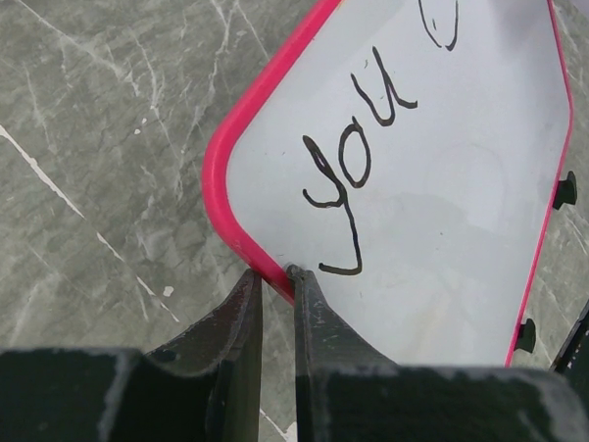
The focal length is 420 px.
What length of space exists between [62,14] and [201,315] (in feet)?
0.84

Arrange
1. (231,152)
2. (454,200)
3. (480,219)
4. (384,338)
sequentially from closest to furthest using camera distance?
1. (231,152)
2. (384,338)
3. (454,200)
4. (480,219)

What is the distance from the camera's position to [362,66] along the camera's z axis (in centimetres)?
17.3

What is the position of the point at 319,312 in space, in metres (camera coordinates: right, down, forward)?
(0.006, 0.022, 0.101)

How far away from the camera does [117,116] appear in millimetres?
316

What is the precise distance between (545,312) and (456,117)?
0.23 meters

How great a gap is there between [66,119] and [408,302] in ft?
0.87

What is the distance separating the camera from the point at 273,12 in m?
0.39

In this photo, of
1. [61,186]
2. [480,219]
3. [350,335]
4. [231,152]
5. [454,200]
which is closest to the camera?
[350,335]

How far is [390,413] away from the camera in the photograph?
0.03 metres

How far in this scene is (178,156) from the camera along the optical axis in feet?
1.04

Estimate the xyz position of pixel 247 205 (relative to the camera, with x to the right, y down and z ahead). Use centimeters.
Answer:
(-1.5, -0.5, 13.3)

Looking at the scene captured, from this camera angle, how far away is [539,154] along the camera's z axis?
1.085 ft

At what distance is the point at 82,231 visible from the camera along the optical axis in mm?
283

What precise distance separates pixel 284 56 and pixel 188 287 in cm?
19.0

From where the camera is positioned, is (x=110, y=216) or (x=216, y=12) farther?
(x=216, y=12)

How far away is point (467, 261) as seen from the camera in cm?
25.1

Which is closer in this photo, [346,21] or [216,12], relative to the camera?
[346,21]

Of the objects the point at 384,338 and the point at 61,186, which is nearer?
the point at 384,338

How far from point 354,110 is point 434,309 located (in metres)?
0.12

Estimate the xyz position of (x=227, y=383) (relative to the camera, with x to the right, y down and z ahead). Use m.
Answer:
(-0.011, 0.028, 0.072)

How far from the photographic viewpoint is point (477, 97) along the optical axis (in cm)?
24.8

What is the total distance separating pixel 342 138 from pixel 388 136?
3.2cm
